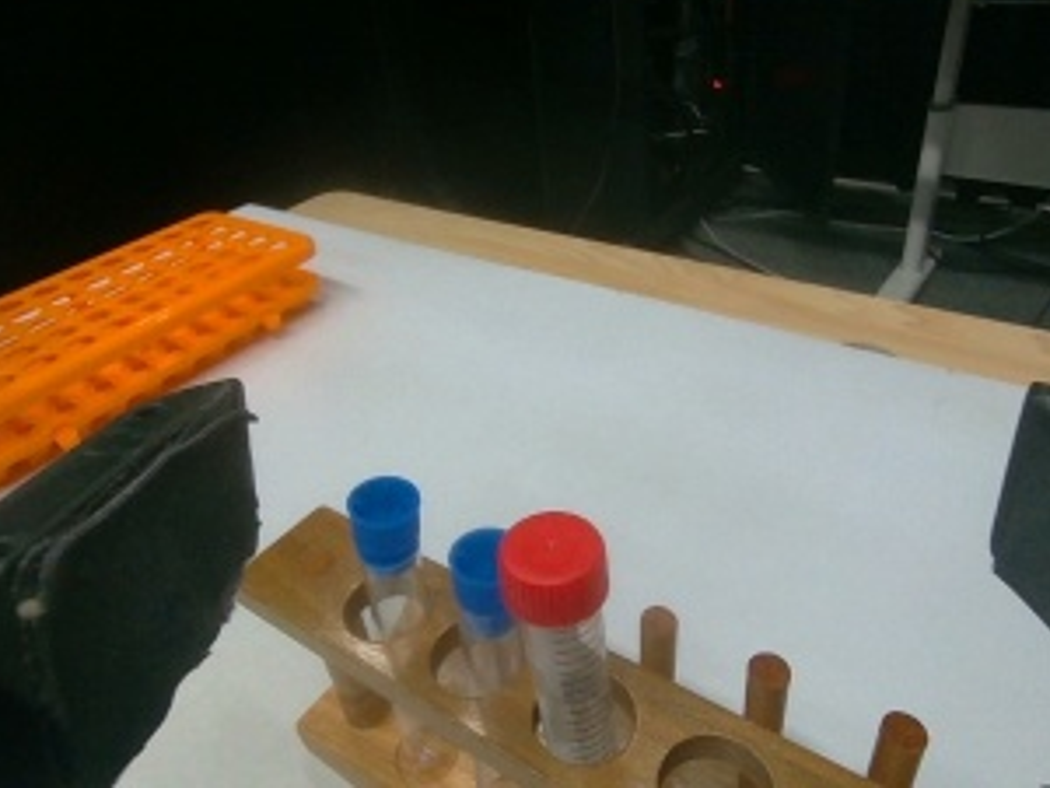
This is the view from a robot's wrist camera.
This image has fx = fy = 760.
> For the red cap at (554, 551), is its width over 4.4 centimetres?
nope
